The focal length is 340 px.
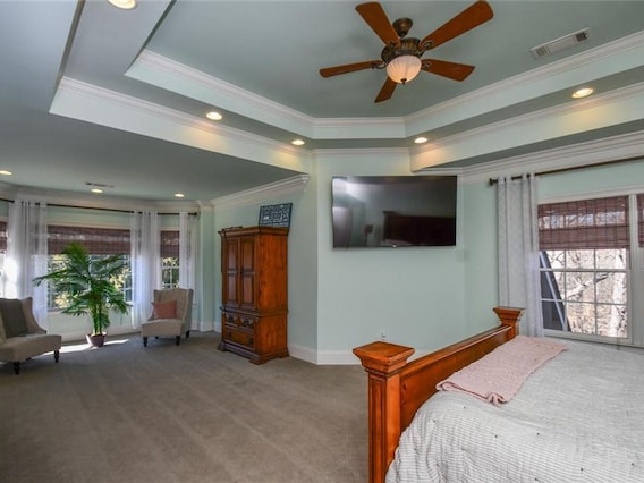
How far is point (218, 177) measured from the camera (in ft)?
15.5

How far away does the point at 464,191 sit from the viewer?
4157 millimetres

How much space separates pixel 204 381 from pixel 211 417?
0.96 metres

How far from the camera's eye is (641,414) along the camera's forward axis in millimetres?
1450

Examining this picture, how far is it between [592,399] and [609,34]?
2455 millimetres

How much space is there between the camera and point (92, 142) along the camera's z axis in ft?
11.0

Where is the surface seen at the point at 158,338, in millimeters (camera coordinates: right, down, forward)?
(-2827, 1680, 6025)

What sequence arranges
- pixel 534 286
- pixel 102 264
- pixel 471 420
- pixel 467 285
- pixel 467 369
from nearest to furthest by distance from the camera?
pixel 471 420
pixel 467 369
pixel 534 286
pixel 467 285
pixel 102 264

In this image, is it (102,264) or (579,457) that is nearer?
(579,457)

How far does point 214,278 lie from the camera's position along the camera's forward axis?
678cm

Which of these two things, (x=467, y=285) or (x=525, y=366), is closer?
(x=525, y=366)

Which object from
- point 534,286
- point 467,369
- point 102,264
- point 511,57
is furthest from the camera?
point 102,264

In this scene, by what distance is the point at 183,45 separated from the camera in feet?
8.34

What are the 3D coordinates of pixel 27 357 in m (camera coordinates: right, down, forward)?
(-3.65, 1.44, 4.39)

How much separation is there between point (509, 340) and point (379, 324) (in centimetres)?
182

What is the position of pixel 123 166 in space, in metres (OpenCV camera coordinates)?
(-2.37, -0.90, 4.17)

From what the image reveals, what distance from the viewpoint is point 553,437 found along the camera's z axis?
1.25 meters

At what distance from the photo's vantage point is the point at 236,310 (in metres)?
4.95

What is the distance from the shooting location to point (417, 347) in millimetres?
4215

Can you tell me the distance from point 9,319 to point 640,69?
724cm

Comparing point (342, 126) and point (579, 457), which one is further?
point (342, 126)

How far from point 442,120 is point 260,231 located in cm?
262

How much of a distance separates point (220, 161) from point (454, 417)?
11.3 feet
